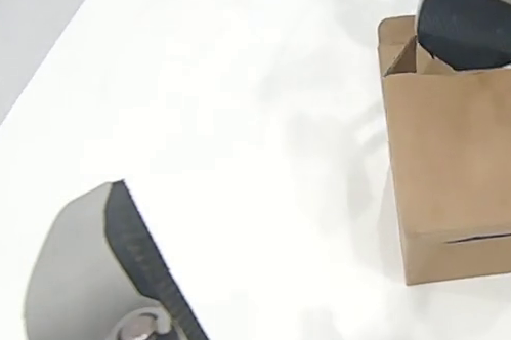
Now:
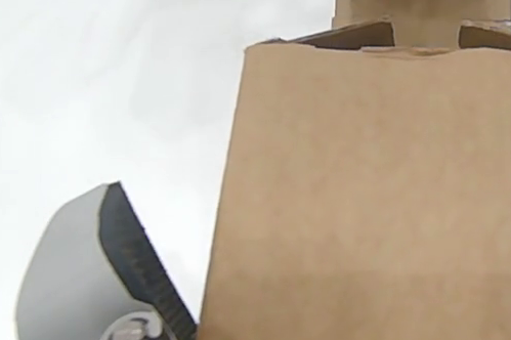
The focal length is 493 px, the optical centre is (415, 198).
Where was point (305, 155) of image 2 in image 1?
[443, 146]
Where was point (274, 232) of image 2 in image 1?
[430, 180]
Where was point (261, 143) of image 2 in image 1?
[422, 139]
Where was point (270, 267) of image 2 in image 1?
[429, 195]
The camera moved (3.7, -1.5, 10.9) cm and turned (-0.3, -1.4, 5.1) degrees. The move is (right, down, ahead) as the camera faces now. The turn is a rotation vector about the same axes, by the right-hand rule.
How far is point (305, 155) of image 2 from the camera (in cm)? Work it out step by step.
Same point in image 1: (443, 146)
Lens distortion: small
Without the rotation = (443, 146) rotated by (0.3, 1.4, -5.1) degrees = (450, 140)
Disparity in x = 450 - 305 = 145 px
Pixels from centre = 450 - 415 = 35 px
Depth = (focal length * move right - pixels from centre * move ahead) / disparity = (493 * 3.7 - 35 * 10.9) / 145 = (1824.1 - 381.5) / 145 = 1442.6 / 145 = 9.9 cm
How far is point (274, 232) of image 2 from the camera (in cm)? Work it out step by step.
Same point in image 1: (430, 180)
Lens distortion: small
Without the rotation = (430, 180) rotated by (0.3, 1.4, -5.1) degrees = (440, 176)
Disparity in x = 440 - 274 = 166 px
Pixels from centre = 440 - 415 = 25 px
Depth = (focal length * move right - pixels from centre * move ahead) / disparity = (493 * 3.7 - 25 * 10.9) / 166 = (1824.1 - 272.5) / 166 = 1551.6 / 166 = 9.3 cm
